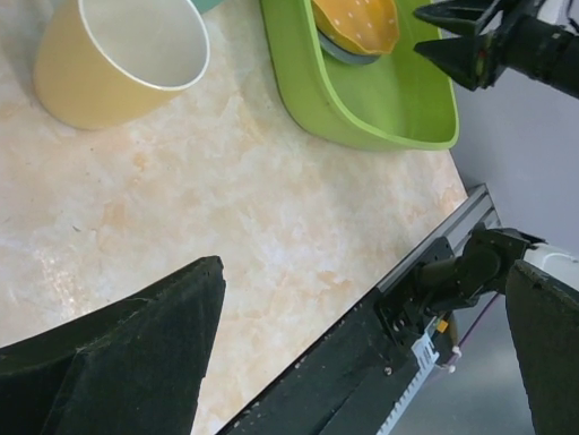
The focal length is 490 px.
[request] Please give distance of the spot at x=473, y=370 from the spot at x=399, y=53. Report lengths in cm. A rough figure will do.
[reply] approx 46 centimetres
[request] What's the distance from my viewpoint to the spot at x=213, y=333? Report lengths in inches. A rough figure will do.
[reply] Somewhere near 6 inches.
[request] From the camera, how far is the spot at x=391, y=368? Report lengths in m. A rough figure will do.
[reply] 0.53 metres.
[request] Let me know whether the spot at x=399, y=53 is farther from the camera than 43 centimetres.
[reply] Yes.
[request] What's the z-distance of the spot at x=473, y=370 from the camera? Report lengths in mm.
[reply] I'd estimate 645 millimetres.
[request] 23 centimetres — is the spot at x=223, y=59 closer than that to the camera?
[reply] No.
